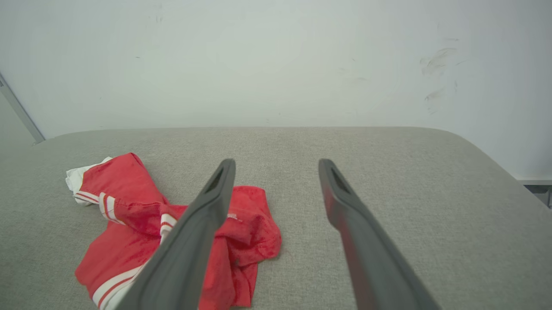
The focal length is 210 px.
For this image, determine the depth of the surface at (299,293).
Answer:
8.0 inches
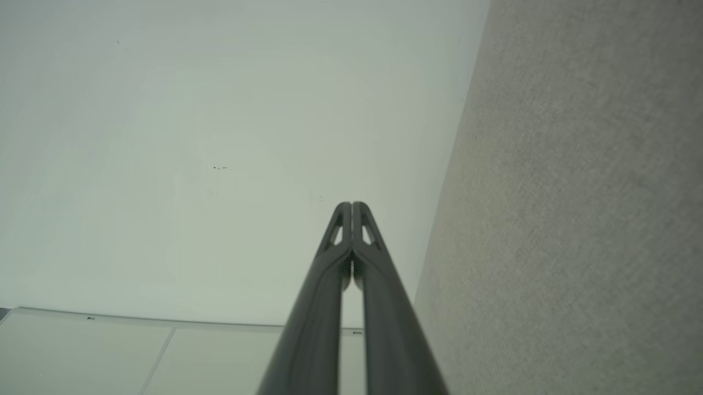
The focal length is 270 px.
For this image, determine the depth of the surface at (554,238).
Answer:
7.3 inches
